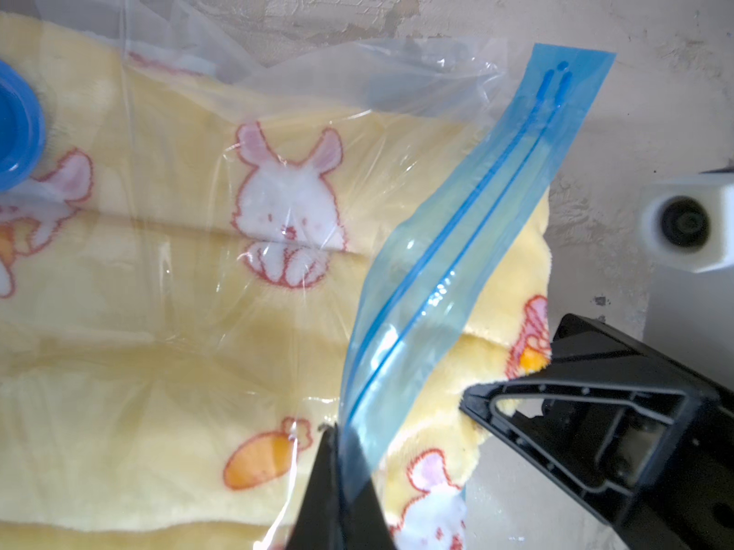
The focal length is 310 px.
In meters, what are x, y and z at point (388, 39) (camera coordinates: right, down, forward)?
(0.015, -0.162, 0.224)

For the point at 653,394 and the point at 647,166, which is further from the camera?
the point at 647,166

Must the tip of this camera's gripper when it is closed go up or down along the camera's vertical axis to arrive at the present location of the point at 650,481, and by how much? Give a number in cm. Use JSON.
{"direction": "down", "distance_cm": 2.9}

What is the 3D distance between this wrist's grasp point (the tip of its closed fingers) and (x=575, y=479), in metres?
0.106

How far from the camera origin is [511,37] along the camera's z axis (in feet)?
0.862

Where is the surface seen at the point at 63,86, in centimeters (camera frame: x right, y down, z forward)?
(-14.2, -8.3, 13.2)

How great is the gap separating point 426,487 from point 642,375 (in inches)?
3.97

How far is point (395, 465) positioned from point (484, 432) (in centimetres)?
4.3

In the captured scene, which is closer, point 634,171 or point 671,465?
point 671,465

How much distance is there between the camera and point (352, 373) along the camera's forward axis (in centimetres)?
9.5

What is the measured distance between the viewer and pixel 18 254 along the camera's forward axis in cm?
12.9

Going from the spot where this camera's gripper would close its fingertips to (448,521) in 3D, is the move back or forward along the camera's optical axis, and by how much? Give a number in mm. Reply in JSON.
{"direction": "forward", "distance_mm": 53}

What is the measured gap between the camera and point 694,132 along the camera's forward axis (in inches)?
13.04

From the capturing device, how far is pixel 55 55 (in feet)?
0.428

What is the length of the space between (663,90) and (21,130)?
49.4cm

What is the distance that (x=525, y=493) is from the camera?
0.846 feet

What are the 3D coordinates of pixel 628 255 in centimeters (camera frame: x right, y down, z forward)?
(23.7, -1.7, 29.9)

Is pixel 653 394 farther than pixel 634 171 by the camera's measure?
No

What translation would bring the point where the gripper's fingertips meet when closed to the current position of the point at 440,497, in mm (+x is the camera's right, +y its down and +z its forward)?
(40, 47, 50)

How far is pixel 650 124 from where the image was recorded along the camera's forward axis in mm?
312

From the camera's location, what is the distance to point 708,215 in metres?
0.129

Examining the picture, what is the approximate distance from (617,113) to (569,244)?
0.130 meters

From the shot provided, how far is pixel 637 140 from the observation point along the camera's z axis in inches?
12.05

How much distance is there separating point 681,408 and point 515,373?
5.9cm

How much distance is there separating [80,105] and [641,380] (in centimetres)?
27.2
